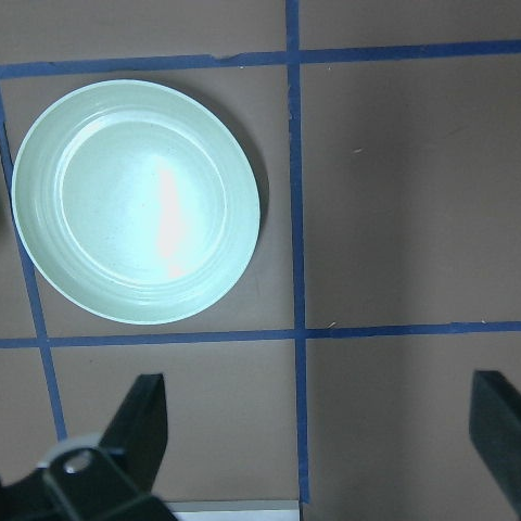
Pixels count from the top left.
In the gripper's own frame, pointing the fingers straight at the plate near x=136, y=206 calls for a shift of 140 millimeters to the left and 26 millimeters up.
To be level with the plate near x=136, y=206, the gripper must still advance 275 millimeters.
